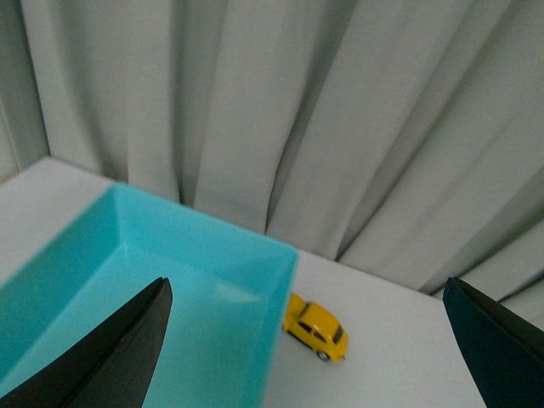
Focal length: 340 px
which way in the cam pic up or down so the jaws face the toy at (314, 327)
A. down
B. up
A. down
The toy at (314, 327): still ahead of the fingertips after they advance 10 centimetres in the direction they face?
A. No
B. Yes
B. Yes
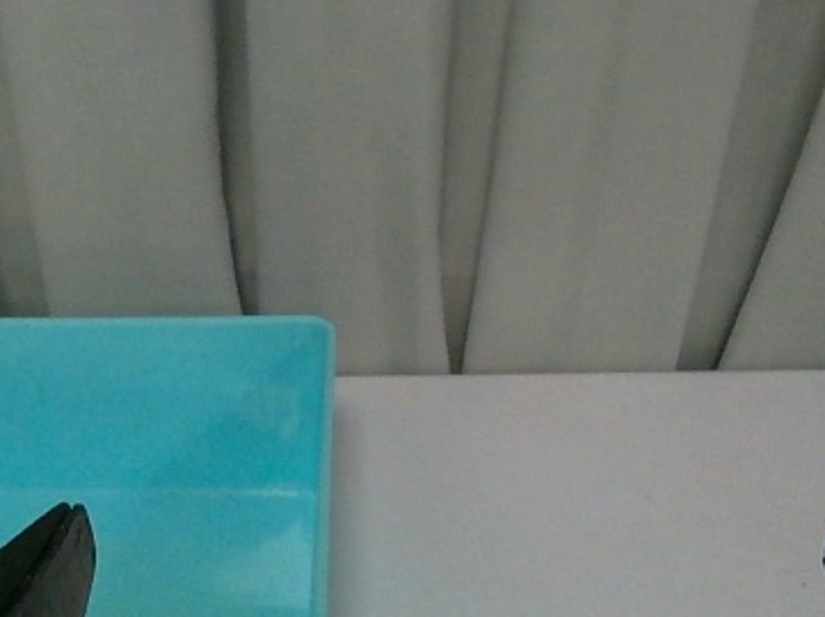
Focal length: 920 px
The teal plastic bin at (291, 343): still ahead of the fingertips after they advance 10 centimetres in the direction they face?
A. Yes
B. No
A. Yes
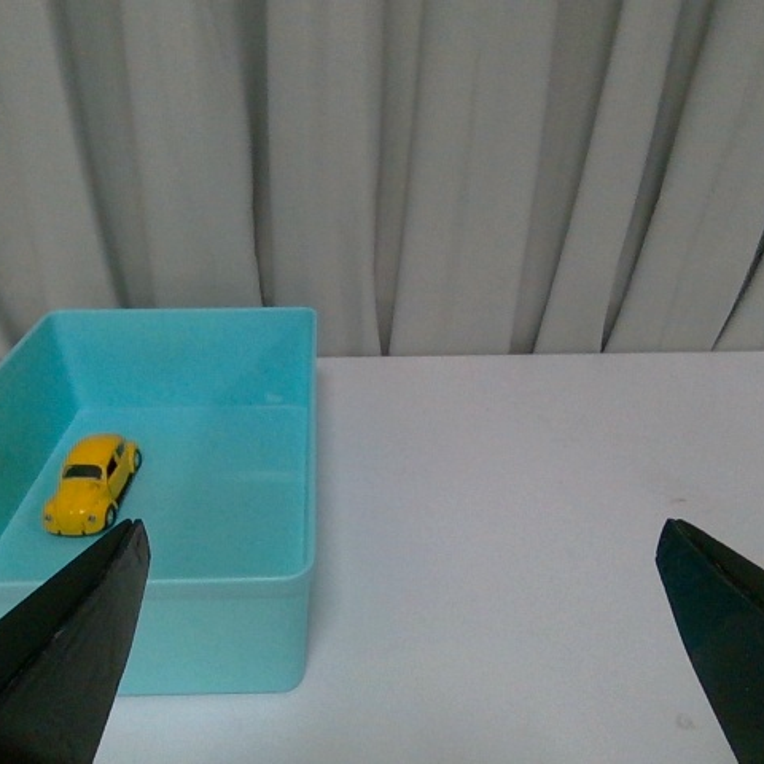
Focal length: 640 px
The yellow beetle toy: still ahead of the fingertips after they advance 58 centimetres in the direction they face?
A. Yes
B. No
B. No
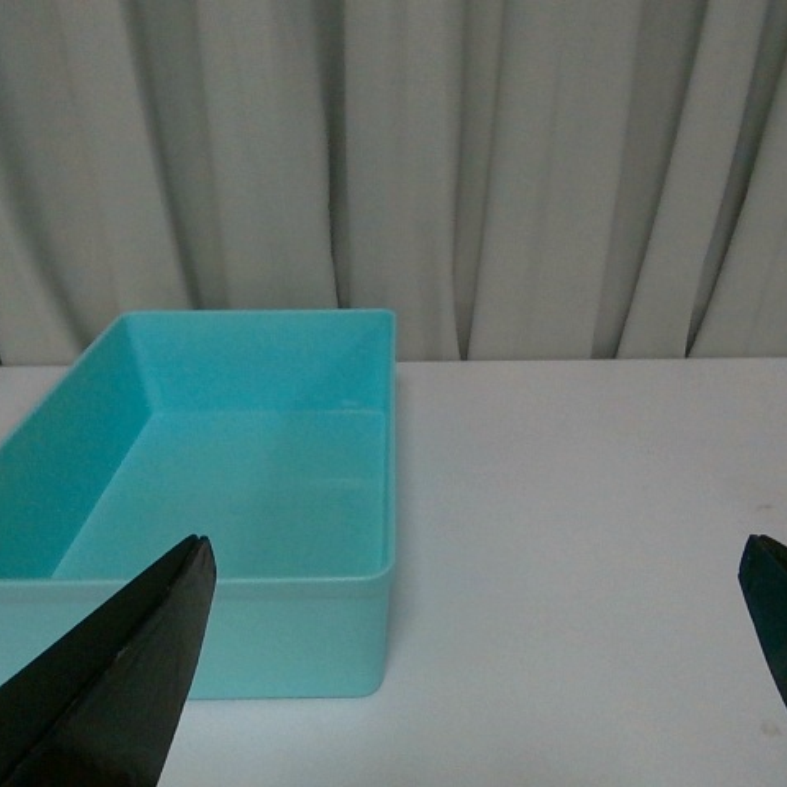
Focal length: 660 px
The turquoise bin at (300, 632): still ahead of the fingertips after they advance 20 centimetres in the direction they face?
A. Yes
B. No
B. No
